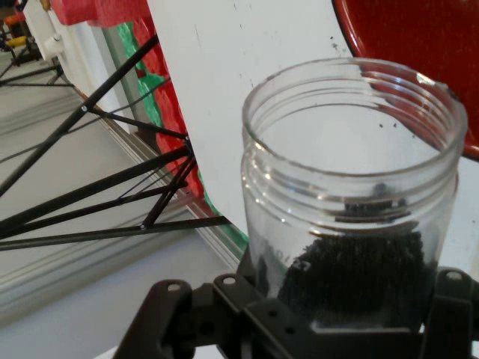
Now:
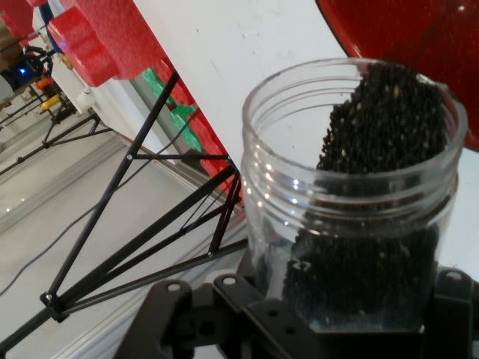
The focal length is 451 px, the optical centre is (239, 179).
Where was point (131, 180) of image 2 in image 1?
[79, 141]
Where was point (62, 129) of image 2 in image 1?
[20, 72]
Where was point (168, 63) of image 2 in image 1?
[149, 26]
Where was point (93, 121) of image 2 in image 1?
[54, 72]
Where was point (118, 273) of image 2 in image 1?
[41, 225]
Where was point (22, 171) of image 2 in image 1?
out of view
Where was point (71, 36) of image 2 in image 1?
out of view
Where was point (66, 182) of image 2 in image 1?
[9, 126]
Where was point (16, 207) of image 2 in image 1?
out of view
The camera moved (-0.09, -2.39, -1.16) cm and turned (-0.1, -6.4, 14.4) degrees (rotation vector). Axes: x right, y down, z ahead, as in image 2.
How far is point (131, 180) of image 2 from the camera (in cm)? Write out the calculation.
Same point in image 1: (79, 141)
Lens distortion: small
Corrected for the turn = (79, 141) rotated by (0.1, 6.4, -14.4) degrees = (129, 175)
Shift in y = 175 - 180 = -5 px, too small to triangulate
Depth by eye ~ 202.9 cm
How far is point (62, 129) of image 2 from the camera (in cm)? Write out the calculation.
Same point in image 1: (20, 72)
Lens distortion: small
Corrected for the turn = (20, 72) rotated by (0.1, 6.4, -14.4) degrees = (60, 125)
Shift in y = 125 - 129 = -4 px, too small to triangulate
Depth by eye ~ 315.3 cm
